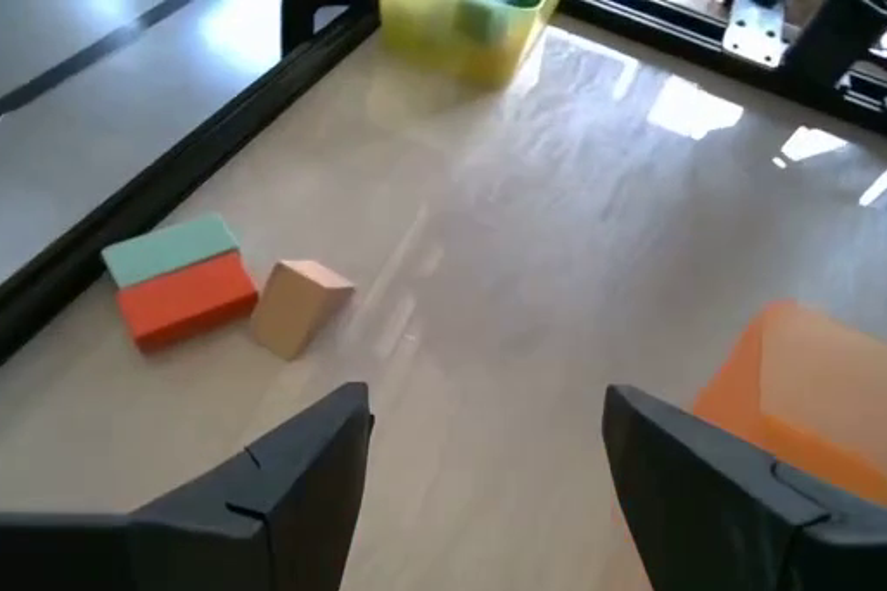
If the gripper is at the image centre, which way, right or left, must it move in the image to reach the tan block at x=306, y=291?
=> left
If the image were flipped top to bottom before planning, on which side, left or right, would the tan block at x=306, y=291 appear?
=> left
